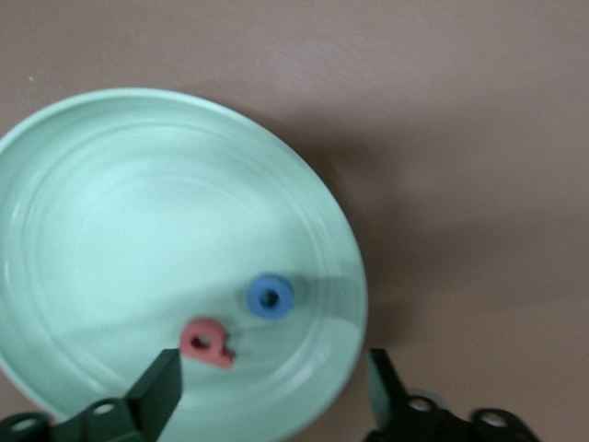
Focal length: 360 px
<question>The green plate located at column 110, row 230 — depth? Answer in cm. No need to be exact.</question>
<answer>18</answer>
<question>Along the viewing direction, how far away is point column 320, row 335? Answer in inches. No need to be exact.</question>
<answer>7</answer>
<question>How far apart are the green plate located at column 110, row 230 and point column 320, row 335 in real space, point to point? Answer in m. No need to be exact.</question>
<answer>0.12</answer>
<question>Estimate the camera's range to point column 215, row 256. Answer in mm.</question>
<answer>186</answer>
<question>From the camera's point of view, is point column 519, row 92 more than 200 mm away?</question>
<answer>No</answer>
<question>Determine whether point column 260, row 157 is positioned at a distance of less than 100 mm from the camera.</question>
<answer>No</answer>
